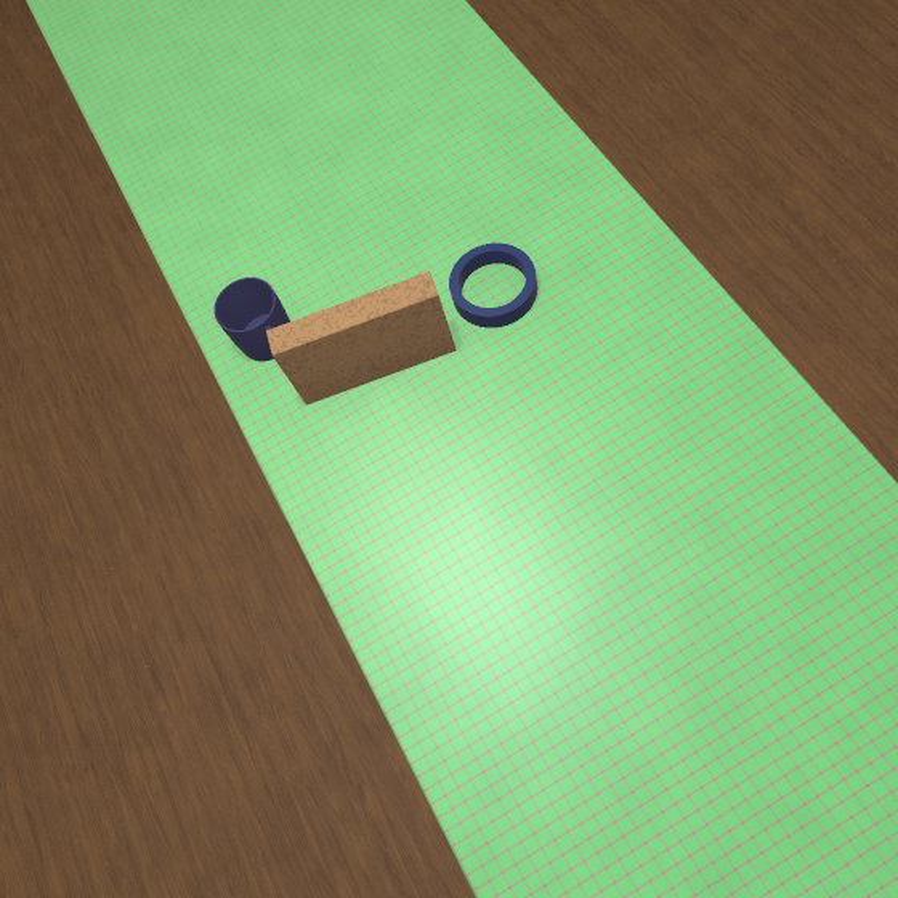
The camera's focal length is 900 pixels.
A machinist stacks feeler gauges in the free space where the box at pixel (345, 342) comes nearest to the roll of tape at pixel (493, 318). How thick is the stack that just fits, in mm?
roughly 20 mm
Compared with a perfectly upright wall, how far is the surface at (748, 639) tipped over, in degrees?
roughly 90°
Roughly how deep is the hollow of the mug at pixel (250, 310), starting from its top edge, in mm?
roughly 68 mm
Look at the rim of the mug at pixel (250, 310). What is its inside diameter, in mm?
roughly 67 mm
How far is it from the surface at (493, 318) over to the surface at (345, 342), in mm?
roughly 170 mm
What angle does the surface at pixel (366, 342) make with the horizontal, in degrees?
roughly 90°
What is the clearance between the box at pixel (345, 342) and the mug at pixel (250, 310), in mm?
roughly 6 mm
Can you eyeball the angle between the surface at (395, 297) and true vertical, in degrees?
roughly 90°
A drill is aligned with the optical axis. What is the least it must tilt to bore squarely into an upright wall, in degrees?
roughly 64°
